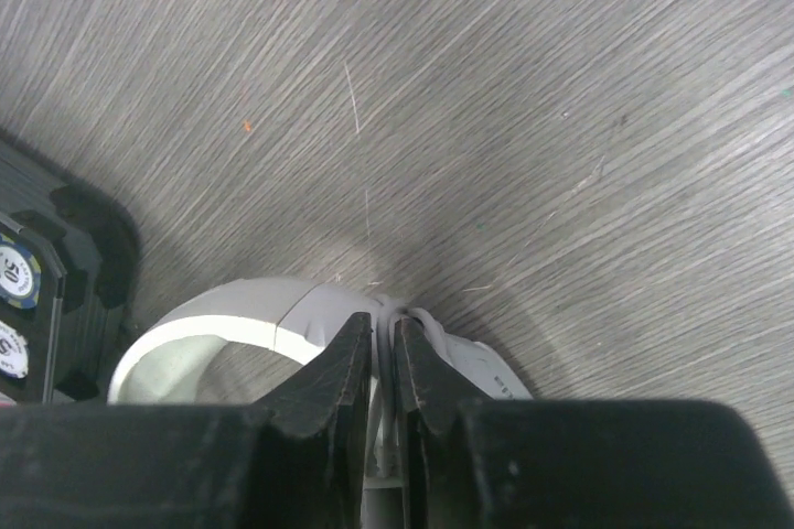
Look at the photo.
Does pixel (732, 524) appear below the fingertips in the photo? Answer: yes
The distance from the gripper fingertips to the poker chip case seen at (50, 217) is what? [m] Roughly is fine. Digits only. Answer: 0.18
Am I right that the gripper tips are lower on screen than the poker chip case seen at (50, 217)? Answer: yes
